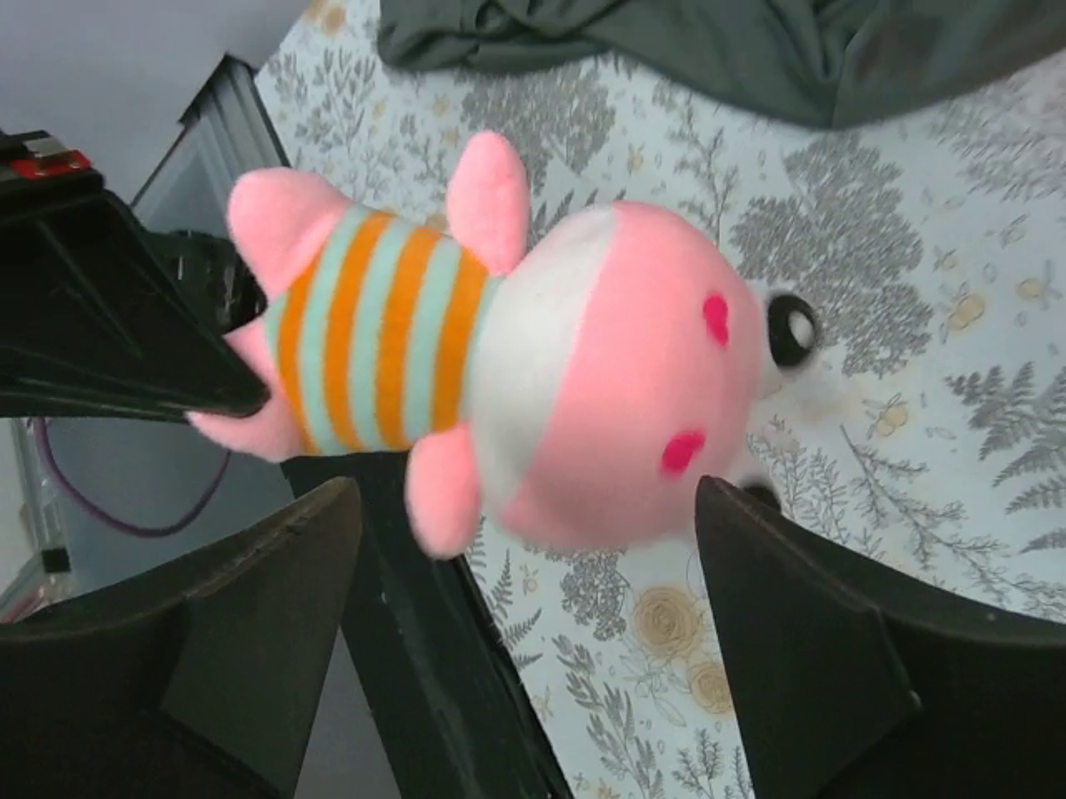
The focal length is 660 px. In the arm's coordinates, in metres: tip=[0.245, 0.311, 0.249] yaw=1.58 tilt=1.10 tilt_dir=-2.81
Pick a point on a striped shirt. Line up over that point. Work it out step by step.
Striped shirt: pixel (372, 333)
Where the gripper would land: (612, 492)
Error right in the image ≈ -0.067 m
Error up in the image ≈ 0.049 m
Image right, in the arm's axes = (cos(yaw), sin(yaw)) = (cos(1.58), sin(1.58)) = (-0.009, 1.000)
Image up, in the arm's axes = (-sin(yaw), cos(yaw)) = (-1.000, -0.009)
Move = error right · image right + error up · image up = -0.067 · (-0.009, 1.000) + 0.049 · (-1.000, -0.009) = (-0.048, -0.067) m
New position = tip + move = (0.245, 0.311) + (-0.048, -0.067) = (0.197, 0.244) m
Distance to move = √((-0.048)² + (-0.067)²) = 0.082 m
Lined up already (within 0.02 m)? 0.082 ≥ 0.02, so no
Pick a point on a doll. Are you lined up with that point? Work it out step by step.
Doll: pixel (563, 383)
Where the gripper would land: (612, 492)
Error right in the image ≈ -0.005 m
Error up in the image ≈ 0.029 m
Image right, in the arm's axes = (cos(yaw), sin(yaw)) = (cos(1.58), sin(1.58)) = (-0.009, 1.000)
Image up, in the arm's axes = (-sin(yaw), cos(yaw)) = (-1.000, -0.009)
Move = error right · image right + error up · image up = -0.005 · (-0.009, 1.000) + 0.029 · (-1.000, -0.009) = (-0.029, -0.005) m
New position = tip + move = (0.245, 0.311) + (-0.029, -0.005) = (0.216, 0.306) m
Distance to move = √((-0.029)² + (-0.005)²) = 0.029 m
Lined up (within 0.02 m)? 0.029 ≥ 0.02, so no
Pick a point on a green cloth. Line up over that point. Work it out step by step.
Green cloth: pixel (805, 62)
Where the gripper would land: (612, 492)
Error right in the image ≈ 0.037 m
Error up in the image ≈ 0.216 m
Image right, in the arm's axes = (cos(yaw), sin(yaw)) = (cos(1.58), sin(1.58)) = (-0.009, 1.000)
Image up, in the arm's axes = (-sin(yaw), cos(yaw)) = (-1.000, -0.009)
Move = error right · image right + error up · image up = 0.037 · (-0.009, 1.000) + 0.216 · (-1.000, -0.009) = (-0.216, 0.035) m
New position = tip + move = (0.245, 0.311) + (-0.216, 0.035) = (0.029, 0.346) m
Distance to move = √((-0.216)² + 0.035²) = 0.219 m
Lined up already (within 0.02 m)? 0.219 ≥ 0.02, so no
